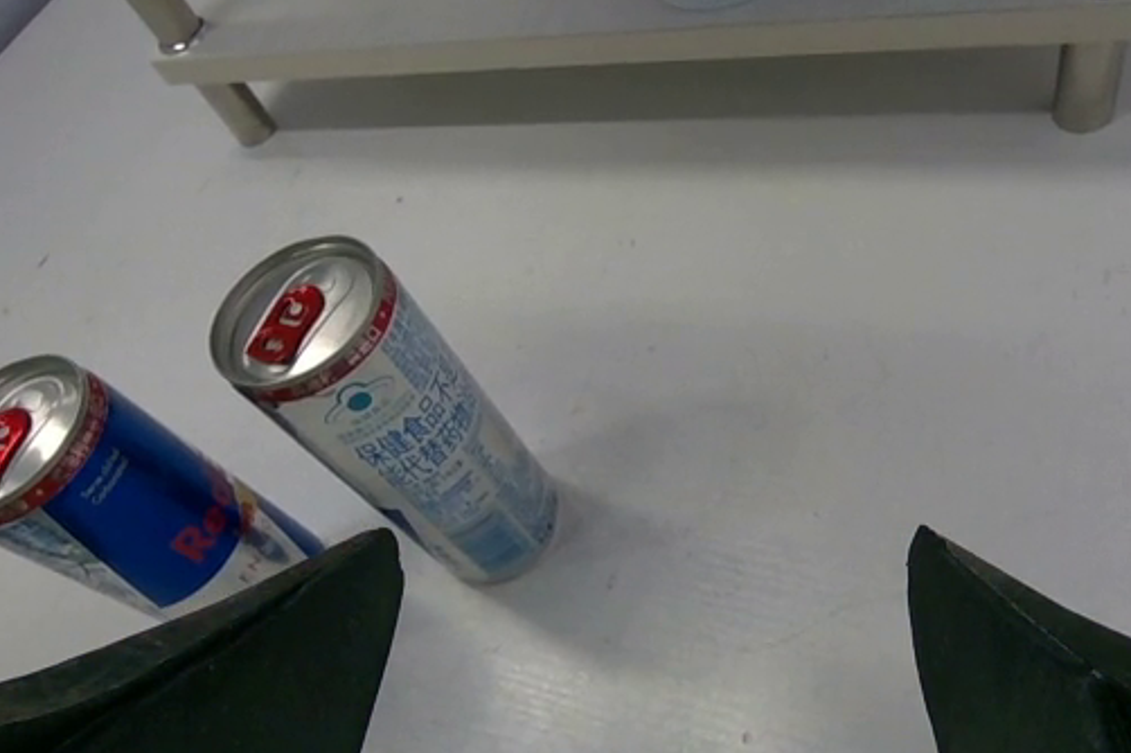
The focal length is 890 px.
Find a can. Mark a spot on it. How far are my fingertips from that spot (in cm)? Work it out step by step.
Where the fingertips would meet: at (649, 556), depth ≈ 14.9 cm
Can: at (59, 472), depth ≈ 23.2 cm
Ahead = object depth - fingertip depth = 23.2 - 14.9 = 8.3 cm
Right of the fingertips ≈ -15.9 cm
Down from the fingertips ≈ -1.2 cm
Straight-line distance = √(ahead² + right² + down²) = √(8.3² + (-15.9)² + (-1.2)²) = 18.0 cm
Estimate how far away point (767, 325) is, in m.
0.365
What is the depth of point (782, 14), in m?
0.364
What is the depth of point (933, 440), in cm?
32.0
